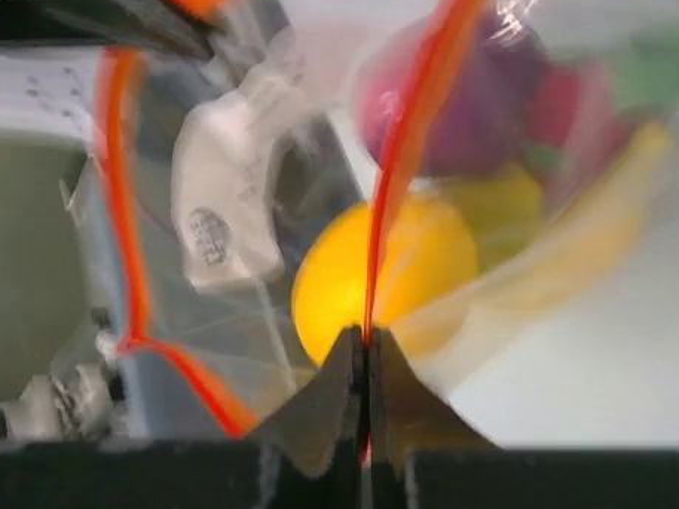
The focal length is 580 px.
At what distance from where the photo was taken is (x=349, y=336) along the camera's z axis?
0.131 meters

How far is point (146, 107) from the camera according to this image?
47.1 cm

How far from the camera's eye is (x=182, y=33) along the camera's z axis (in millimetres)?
167

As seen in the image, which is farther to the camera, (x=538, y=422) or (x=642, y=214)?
(x=538, y=422)

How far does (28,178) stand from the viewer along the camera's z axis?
235.7cm

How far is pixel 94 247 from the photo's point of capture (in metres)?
1.018

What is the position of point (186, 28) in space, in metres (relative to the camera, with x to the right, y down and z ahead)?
(-0.043, -0.063, 0.166)

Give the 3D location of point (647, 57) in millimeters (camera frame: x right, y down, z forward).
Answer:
(176, -113, 323)

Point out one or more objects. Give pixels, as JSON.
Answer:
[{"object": "yellow banana", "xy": [605, 214]}]

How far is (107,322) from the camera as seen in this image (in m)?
0.957

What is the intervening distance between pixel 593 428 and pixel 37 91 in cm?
47.9

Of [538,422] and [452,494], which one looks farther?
[538,422]

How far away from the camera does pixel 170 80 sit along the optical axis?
481 millimetres

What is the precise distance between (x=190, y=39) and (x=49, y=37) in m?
0.054

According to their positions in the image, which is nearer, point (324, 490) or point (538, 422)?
point (324, 490)

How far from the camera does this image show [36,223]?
2.396m

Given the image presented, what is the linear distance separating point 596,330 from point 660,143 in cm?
11.4

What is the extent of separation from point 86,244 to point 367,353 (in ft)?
3.357
